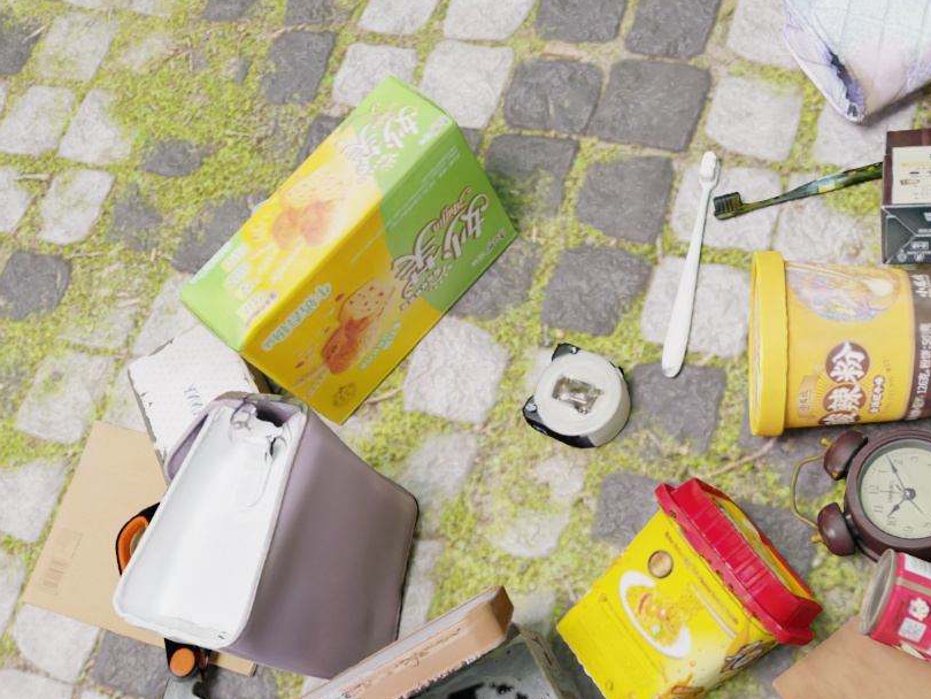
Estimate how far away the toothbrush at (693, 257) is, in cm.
76.7
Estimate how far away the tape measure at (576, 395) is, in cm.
74.0
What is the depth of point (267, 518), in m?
0.611
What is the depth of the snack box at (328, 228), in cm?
74.9
